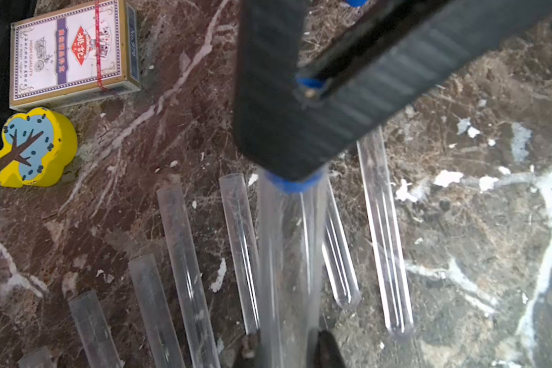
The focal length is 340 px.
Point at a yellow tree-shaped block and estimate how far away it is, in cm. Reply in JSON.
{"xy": [33, 148], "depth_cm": 22.6}
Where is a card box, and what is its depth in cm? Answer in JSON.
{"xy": [74, 52], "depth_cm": 22.7}
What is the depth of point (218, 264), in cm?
20.7
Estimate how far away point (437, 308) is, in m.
0.182
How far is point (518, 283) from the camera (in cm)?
17.7
